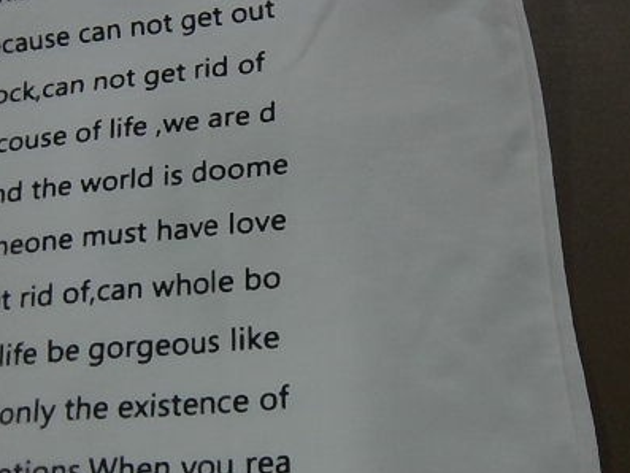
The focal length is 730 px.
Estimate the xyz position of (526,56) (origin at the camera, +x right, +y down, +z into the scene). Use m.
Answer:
(0.082, -0.070, 0.277)

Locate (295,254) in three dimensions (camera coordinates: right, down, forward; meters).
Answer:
(-0.007, 0.007, 0.282)

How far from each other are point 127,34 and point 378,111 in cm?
11.5

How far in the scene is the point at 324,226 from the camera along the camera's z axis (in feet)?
0.923

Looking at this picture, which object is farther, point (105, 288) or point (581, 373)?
point (105, 288)

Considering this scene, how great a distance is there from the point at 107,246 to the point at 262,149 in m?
0.073

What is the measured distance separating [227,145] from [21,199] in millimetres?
89

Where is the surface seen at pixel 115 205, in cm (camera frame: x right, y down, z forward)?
(-8.0, -1.3, 30.2)

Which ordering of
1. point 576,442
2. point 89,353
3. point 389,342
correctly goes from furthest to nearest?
point 89,353
point 389,342
point 576,442

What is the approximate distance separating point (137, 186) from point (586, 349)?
0.603ft

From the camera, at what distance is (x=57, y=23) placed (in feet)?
1.071

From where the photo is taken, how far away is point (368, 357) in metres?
0.267

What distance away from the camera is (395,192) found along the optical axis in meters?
0.278

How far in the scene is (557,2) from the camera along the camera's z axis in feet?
0.920

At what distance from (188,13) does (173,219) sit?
9.0 cm

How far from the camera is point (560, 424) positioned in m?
0.246

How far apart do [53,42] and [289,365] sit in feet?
0.574

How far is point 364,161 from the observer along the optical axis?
283 mm

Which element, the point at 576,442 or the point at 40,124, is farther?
the point at 40,124

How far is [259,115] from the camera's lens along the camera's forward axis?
0.977 feet

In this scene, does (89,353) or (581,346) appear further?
(89,353)

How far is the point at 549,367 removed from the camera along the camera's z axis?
251mm

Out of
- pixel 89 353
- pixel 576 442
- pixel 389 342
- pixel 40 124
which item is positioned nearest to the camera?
pixel 576 442
